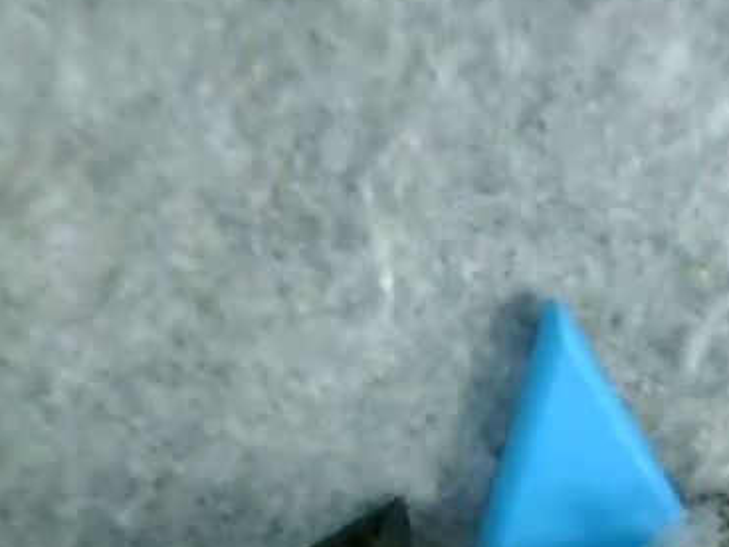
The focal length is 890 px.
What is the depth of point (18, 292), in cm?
10.5
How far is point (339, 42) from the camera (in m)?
0.093
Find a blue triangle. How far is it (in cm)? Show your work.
Pixel: (583, 500)
Endpoints: (498, 472), (675, 524)
Size in the image = √((675 - 498)² + (524 - 472)²) = 184 px
Actual size ≈ 2.2 cm
Distance = focal length × actual size / size in the image = 890 × 2.2 / 184 = 10.6 cm
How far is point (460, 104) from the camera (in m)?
0.096
